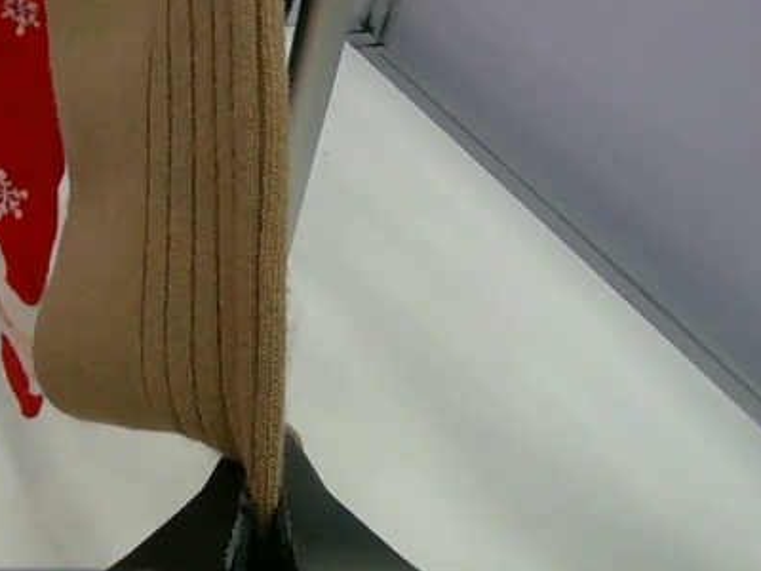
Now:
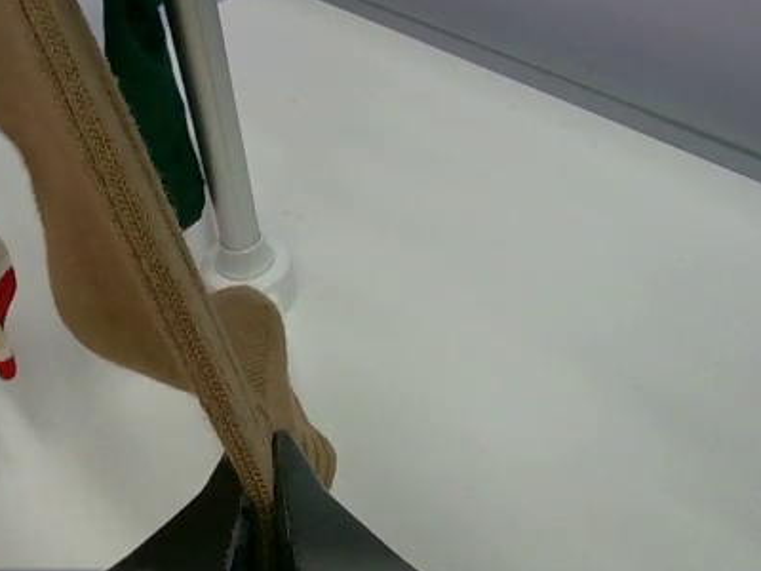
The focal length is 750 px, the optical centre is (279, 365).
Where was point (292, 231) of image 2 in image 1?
[296, 278]
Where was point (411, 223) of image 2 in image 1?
[406, 308]
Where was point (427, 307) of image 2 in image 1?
[403, 393]
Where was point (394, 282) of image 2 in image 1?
[379, 360]
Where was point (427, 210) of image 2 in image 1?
[422, 300]
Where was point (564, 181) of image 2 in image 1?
[544, 315]
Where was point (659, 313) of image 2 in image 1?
[597, 464]
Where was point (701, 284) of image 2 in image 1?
[636, 449]
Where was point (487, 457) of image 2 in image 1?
[426, 553]
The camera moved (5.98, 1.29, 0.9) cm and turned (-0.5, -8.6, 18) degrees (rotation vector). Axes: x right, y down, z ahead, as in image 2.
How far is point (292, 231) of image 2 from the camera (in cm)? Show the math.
In image 1: (296, 278)
Lens distortion: small
Corrected for the turn = (296, 278) rotated by (0.5, 8.6, -18) degrees = (379, 252)
Parallax in x = 379 - 292 = 87 px
Pixels from centre = 379 - 279 = 100 px
Depth = (focal length × move right - pixels from centre × move ahead) / parallax = (750 × 5.98 - 100 × 0.9) / 87 = (4485 - 90) / 87 = 4395 / 87 = 50.5 cm
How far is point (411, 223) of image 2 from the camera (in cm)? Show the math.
In image 1: (406, 308)
Lens distortion: small
Corrected for the turn = (406, 308) rotated by (0.5, 8.6, -18) degrees = (498, 244)
Parallax in x = 498 - 411 = 87 px
Pixels from centre = 498 - 279 = 219 px
Depth = (focal length × move right - pixels from centre × move ahead) / parallax = (750 × 5.98 - 219 × 0.9) / 87 = (4485 - 197.1) / 87 = 4287.9 / 87 = 49.3 cm
